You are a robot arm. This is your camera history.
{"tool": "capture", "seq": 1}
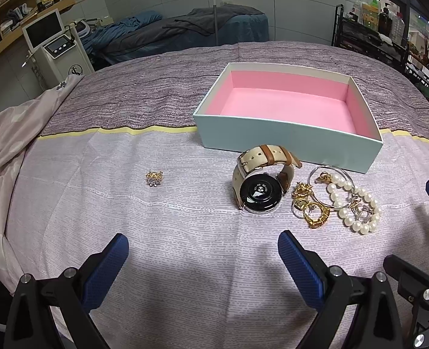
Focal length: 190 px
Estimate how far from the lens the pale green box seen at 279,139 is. Close to 7.0 inches.
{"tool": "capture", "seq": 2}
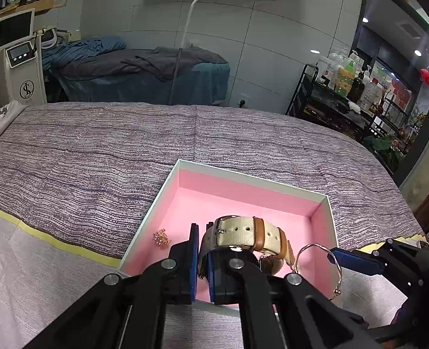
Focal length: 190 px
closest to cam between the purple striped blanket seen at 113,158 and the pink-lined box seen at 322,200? Should be the pink-lined box.
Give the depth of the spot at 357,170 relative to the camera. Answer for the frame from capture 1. It's roughly 6.3 inches from the lens.
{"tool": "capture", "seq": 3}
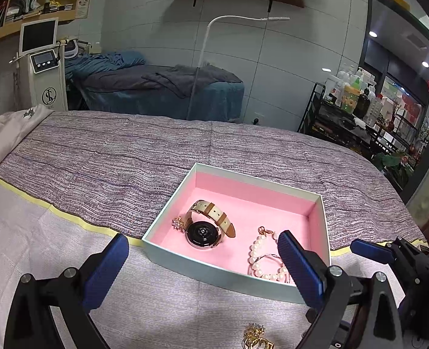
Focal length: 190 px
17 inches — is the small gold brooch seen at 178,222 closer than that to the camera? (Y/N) Y
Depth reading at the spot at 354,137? Looks like 26.7 inches.
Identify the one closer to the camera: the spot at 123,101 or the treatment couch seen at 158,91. The treatment couch seen at 158,91 is the nearer one.
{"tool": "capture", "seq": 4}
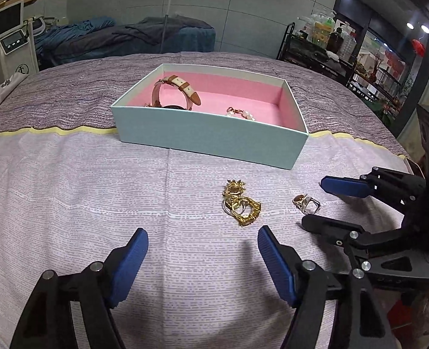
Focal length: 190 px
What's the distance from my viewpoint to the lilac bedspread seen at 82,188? Roughly 5.7 inches from the viewpoint.
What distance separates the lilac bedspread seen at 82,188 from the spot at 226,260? Roughly 5.7 inches.
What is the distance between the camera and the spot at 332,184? About 6.6 inches.
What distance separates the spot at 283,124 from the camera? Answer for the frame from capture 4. Close to 9.7 inches.
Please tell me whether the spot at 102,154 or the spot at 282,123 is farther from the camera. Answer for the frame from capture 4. Farther: the spot at 282,123
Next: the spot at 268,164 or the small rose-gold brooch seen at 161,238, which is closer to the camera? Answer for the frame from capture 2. The small rose-gold brooch seen at 161,238, by the look of it.
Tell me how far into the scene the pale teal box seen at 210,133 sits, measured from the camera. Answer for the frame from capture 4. 6.9 inches or so.
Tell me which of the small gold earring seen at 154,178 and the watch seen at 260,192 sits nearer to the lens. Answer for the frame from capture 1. The watch, it seems.
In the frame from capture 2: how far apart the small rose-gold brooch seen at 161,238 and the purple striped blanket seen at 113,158 That's roughly 6.6 inches.
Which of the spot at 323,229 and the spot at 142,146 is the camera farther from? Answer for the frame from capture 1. Farther: the spot at 142,146
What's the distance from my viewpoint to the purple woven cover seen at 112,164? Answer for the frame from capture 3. 12.5 inches, roughly.
